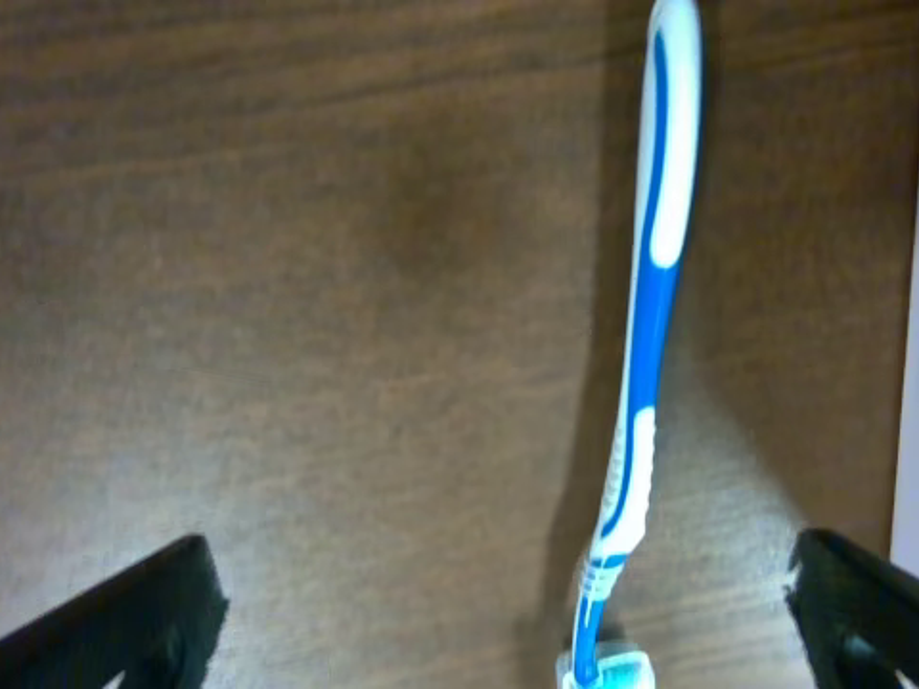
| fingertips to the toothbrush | 8.7 centimetres. |
